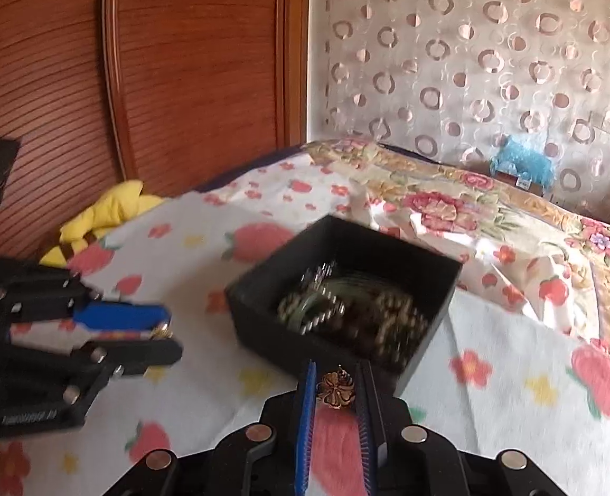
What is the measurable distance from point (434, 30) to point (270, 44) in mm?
1098

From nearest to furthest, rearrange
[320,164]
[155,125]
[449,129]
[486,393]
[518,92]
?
1. [486,393]
2. [155,125]
3. [320,164]
4. [518,92]
5. [449,129]

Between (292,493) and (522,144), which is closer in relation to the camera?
(292,493)

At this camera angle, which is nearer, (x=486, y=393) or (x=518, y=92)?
(x=486, y=393)

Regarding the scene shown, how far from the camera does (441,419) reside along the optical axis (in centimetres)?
18.2

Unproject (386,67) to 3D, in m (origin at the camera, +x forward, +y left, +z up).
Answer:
(1.817, -0.488, 1.181)

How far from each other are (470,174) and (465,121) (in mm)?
742

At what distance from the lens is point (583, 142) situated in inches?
50.43

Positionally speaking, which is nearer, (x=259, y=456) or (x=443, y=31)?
(x=259, y=456)

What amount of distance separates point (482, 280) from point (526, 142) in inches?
58.21

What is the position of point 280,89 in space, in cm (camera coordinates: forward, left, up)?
(125.3, 11.3, 66.9)

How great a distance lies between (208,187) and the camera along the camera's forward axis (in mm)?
1023

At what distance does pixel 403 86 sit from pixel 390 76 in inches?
4.36

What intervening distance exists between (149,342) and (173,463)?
104 mm

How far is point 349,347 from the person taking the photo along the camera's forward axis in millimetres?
212

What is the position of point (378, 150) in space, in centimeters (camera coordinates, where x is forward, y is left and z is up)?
(136.5, -31.3, 43.4)

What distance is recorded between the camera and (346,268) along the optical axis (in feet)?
0.97

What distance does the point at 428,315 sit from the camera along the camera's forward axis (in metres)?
0.25

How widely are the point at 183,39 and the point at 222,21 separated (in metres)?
0.17

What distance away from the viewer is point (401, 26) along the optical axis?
1611 millimetres

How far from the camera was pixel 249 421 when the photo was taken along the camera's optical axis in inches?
7.51

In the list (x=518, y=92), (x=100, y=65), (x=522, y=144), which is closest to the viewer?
(x=100, y=65)

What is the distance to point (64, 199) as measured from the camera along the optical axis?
71.1 centimetres
